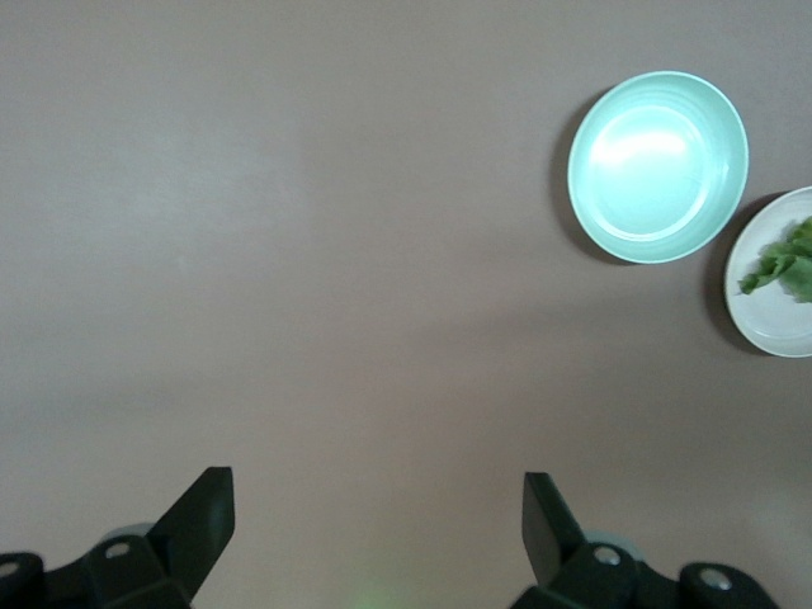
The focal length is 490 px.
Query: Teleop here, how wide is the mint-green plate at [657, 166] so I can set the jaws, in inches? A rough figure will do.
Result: 8 in
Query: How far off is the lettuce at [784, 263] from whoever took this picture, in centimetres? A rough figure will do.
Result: 55 cm
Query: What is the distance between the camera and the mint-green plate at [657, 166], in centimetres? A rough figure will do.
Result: 54 cm
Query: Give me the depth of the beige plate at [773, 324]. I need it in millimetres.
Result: 586 mm
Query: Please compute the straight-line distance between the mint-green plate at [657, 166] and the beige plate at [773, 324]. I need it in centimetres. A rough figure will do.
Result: 24 cm
